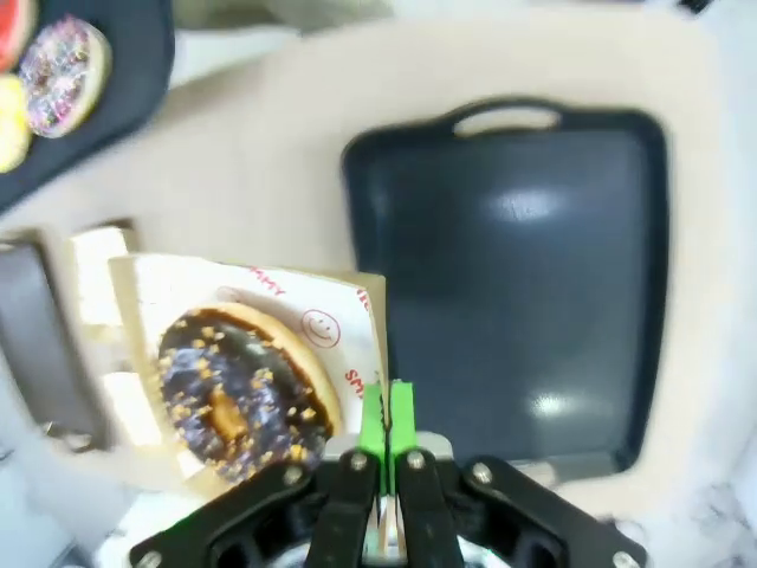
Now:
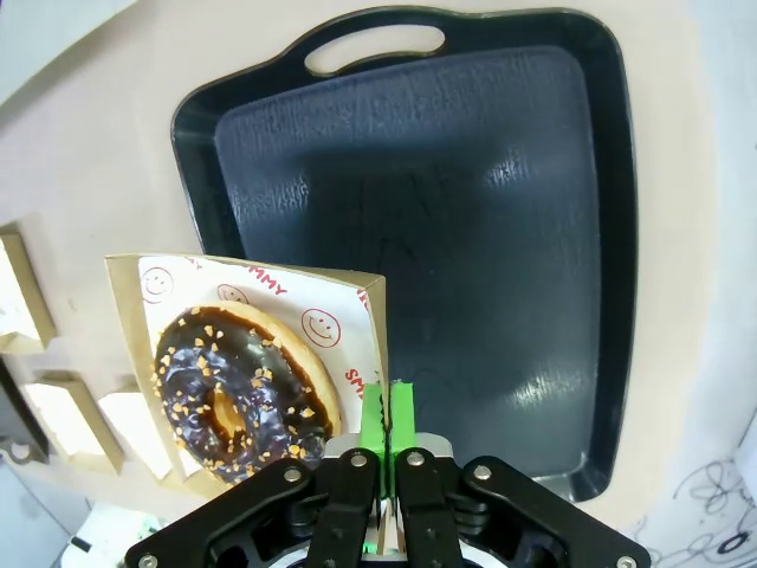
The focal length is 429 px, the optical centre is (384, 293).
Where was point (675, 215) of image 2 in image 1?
[693, 254]
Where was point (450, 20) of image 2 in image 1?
[559, 109]
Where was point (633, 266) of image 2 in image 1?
[664, 288]
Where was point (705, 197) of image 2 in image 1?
[714, 240]
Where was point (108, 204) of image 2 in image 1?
[248, 212]
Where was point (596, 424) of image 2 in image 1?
[630, 410]
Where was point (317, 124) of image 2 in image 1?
[452, 172]
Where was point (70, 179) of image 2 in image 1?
[207, 186]
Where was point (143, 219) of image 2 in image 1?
[284, 229]
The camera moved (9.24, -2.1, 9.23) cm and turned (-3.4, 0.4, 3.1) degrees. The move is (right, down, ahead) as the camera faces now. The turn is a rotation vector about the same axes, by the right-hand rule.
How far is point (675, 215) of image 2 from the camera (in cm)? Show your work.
In image 1: (693, 254)
Lens distortion: too large to triangulate
Depth by eye ≈ 24.3 cm
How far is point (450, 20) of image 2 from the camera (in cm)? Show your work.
In image 1: (559, 109)
Lens distortion: too large to triangulate
Depth by eye ≈ 20.2 cm
